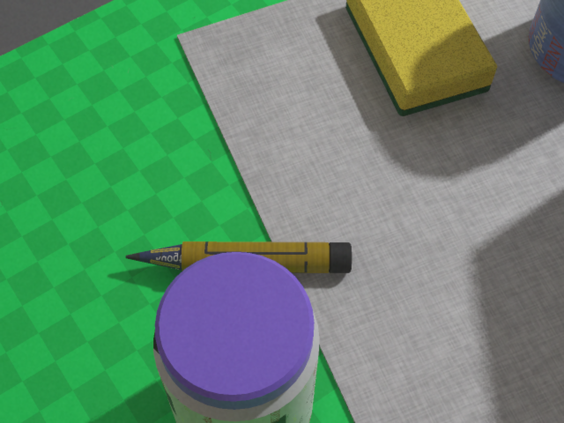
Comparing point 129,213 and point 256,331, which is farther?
point 129,213

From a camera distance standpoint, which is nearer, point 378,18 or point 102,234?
point 102,234

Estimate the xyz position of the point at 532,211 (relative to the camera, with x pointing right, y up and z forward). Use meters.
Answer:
(0.144, 0.000, 0.517)

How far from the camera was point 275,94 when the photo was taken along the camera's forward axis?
556 millimetres

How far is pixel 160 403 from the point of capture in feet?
1.523

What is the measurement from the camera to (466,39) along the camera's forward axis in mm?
546

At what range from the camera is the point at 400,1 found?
56.0cm

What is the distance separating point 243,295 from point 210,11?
27.9cm

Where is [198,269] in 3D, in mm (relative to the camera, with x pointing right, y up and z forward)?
(-35, -24, 376)

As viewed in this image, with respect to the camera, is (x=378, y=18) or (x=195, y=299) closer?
(x=195, y=299)

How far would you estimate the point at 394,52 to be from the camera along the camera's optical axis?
1.774 feet

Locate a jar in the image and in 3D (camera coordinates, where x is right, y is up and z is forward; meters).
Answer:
(237, 343), at (-0.018, -0.053, 0.360)

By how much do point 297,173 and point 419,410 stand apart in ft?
0.508

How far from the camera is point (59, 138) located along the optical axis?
1.781 ft

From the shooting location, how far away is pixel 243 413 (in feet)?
1.195

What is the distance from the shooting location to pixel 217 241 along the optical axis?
1.612 ft

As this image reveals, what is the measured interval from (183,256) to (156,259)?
0.052ft

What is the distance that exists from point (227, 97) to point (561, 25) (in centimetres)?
20.2
